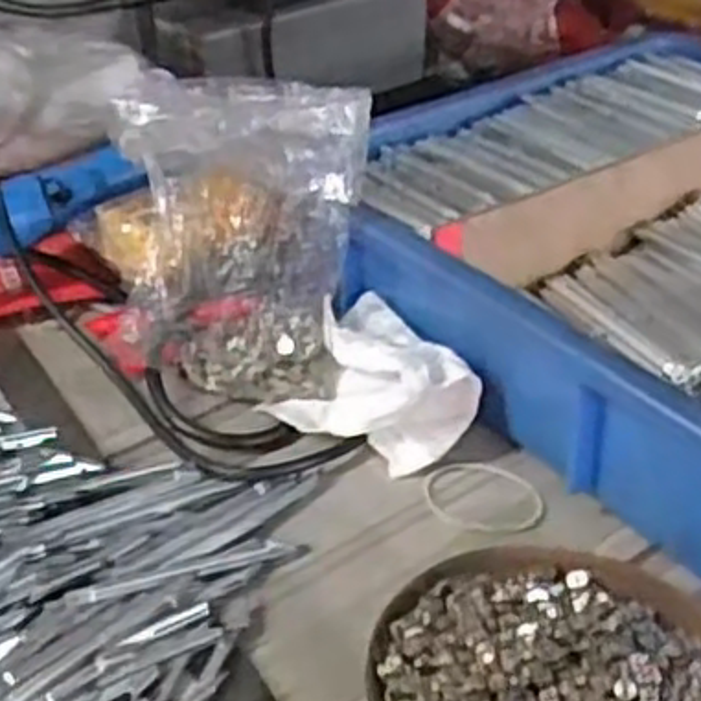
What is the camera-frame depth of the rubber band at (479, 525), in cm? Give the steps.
Edges: (421, 488), (546, 508)
Real span across the view ≈ 5.1 cm
Span in the image = √((546 - 421)² + (508 - 488)²) = 127 px
Focal length ≈ 1100 px
Distance from the camera = focal length · real span / span in the image = 1100 · 5.1 / 127 = 44.2 cm
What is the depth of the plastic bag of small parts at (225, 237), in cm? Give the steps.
Edges: (241, 78), (241, 402)
Real span across the view ≈ 14.8 cm
Span in the image = 402 - 78 = 324 px
Distance from the camera = focal length · real span / span in the image = 1100 · 14.8 / 324 = 50.2 cm
